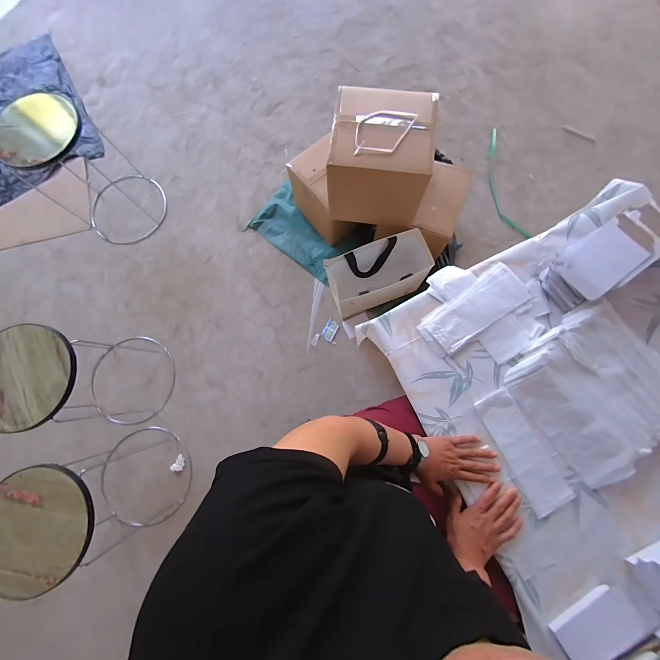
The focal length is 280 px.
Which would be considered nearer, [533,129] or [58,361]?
[58,361]

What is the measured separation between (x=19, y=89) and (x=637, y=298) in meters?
2.828

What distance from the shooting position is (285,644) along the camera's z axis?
14.1 centimetres

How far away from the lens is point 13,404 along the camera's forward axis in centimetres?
75.7

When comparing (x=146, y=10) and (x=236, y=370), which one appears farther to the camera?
(x=146, y=10)

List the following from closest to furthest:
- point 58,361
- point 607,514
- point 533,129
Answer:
1. point 607,514
2. point 58,361
3. point 533,129

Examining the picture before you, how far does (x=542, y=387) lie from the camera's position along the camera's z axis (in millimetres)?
609

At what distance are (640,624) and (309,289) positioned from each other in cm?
123.0

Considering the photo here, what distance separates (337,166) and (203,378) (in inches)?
37.05

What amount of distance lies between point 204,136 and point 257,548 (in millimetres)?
1767

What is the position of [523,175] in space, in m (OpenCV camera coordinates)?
(0.955, -0.763, 1.399)

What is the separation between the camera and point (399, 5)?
1.691m

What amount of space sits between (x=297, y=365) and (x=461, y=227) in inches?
38.97

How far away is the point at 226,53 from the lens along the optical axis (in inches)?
60.91

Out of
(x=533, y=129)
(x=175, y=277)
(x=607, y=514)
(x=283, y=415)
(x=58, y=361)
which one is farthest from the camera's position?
(x=533, y=129)

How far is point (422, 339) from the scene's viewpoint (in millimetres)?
658

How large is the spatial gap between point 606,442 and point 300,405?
0.903m

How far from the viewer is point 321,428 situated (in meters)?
0.366

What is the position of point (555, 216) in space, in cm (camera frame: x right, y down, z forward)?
(103.9, -52.3, 130.4)

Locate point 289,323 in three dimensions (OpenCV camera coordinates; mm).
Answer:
(-175, -27, 1214)

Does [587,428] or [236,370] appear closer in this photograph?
[587,428]

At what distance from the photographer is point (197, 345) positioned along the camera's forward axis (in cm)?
121.7

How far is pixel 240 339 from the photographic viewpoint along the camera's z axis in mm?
1200
